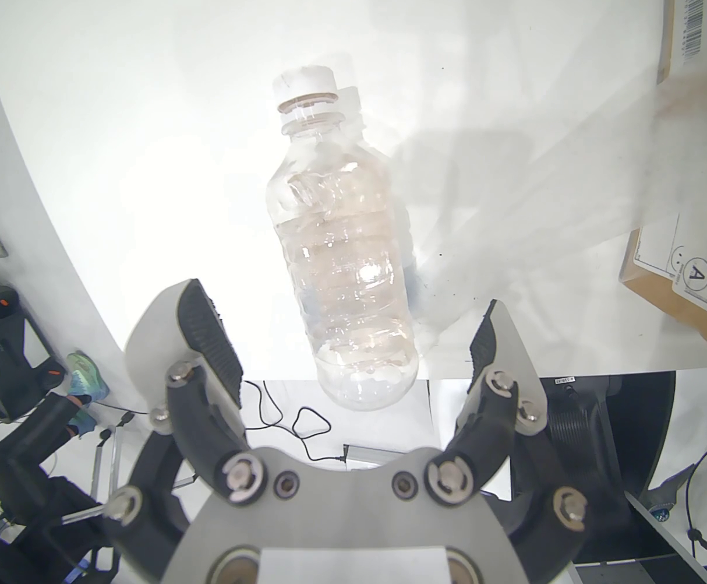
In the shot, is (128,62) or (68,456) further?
(68,456)

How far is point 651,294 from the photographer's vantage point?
157 mm

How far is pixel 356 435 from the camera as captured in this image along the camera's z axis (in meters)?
1.12

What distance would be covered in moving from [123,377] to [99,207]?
1435 millimetres

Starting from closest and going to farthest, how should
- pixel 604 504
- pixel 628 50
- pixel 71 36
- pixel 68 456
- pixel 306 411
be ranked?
1. pixel 628 50
2. pixel 71 36
3. pixel 604 504
4. pixel 306 411
5. pixel 68 456

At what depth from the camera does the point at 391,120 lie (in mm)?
156

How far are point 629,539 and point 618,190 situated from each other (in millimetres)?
837

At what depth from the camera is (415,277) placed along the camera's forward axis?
0.19 metres

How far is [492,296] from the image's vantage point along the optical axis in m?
0.19

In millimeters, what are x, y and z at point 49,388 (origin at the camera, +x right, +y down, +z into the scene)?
(-1435, 456, 1185)

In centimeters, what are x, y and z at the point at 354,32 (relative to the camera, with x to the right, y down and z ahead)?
(0.1, -13.8, 14.1)

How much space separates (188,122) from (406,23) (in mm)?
144

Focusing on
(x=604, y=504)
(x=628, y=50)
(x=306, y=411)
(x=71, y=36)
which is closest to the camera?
(x=628, y=50)

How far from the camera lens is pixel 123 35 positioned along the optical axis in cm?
15.6

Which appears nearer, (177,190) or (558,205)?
(558,205)

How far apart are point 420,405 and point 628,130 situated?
1.03 metres

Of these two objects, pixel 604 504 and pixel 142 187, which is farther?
pixel 604 504

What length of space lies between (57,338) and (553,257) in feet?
6.19

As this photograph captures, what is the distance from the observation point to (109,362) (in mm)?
1220

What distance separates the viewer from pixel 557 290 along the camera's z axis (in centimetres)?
18.0

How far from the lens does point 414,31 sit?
0.14 meters

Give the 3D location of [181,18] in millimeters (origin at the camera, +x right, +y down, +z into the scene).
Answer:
(-102, -163, 149)

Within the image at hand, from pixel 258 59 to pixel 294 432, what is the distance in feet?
4.20
